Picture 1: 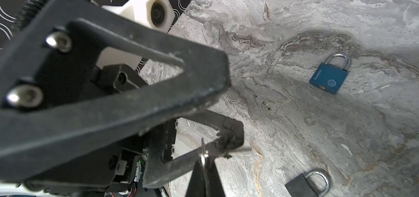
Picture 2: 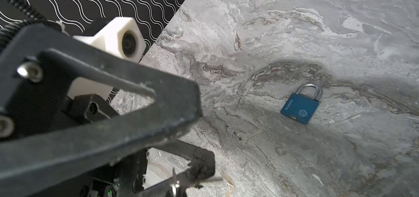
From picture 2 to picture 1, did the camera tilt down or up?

down

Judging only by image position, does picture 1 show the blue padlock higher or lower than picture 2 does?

higher

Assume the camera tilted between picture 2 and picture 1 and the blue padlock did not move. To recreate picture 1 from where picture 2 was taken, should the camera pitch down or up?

down

